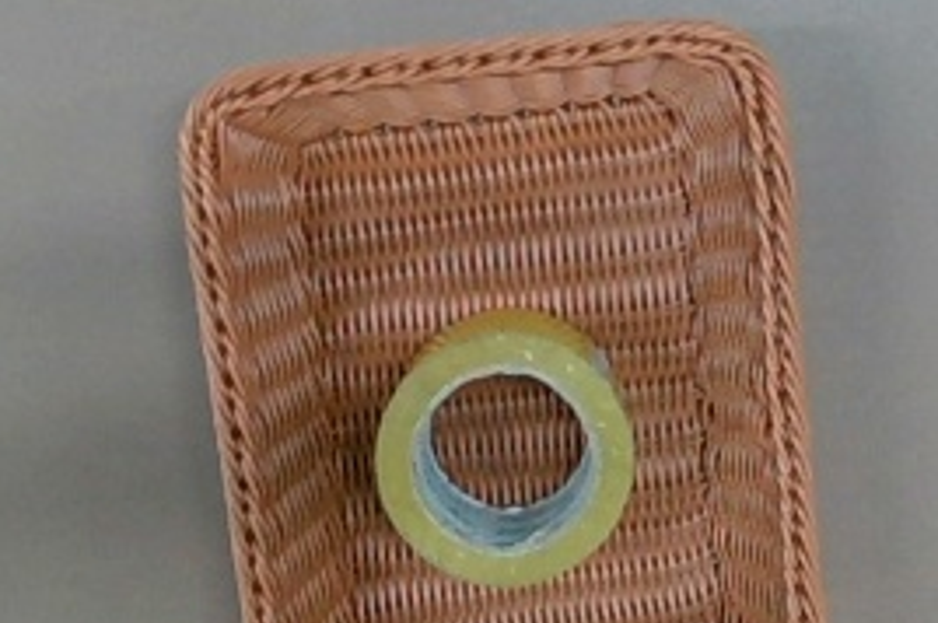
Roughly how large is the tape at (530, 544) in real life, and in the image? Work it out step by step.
Actual span ≈ 11.4 cm
Opposite edges: (437, 560), (586, 336)
Span in pixels = √((586 - 437)² + (560 - 336)²) = 269 px
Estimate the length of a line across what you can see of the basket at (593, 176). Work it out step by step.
Actual span ≈ 24.2 cm
Opposite edges: (225, 467), (802, 402)
Span in pixels = √((802 - 225)² + (467 - 402)²) = 581 px
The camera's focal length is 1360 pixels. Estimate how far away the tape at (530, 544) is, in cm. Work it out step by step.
Distance from the camera = focal length · actual span / span in pixels = 1360 · 11.4 / 269 = 57.6 cm
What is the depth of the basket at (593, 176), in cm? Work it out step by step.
Distance from the camera = focal length · actual span / span in pixels = 1360 · 24.2 / 581 = 56.6 cm
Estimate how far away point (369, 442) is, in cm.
62.5
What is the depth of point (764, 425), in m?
0.572
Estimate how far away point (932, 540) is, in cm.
63.5
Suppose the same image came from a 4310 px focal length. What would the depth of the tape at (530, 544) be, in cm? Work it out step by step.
Distance from the camera = focal length · actual span / span in pixels = 4310 · 11.4 / 269 = 182.7 cm
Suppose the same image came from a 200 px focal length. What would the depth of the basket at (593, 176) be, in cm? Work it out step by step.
Distance from the camera = focal length · actual span / span in pixels = 200 · 24.2 / 581 = 8.3 cm
